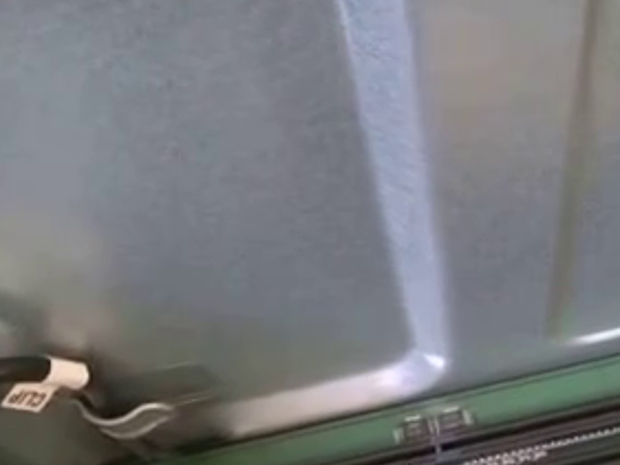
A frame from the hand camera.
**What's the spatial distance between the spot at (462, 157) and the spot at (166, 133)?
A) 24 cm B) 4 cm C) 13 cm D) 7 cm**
B

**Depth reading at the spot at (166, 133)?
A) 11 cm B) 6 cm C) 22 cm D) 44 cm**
A

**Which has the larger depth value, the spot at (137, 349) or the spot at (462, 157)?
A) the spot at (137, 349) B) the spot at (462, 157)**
A

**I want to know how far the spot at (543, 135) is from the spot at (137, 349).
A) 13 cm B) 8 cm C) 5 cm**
B

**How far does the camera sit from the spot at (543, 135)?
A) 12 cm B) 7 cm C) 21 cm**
A

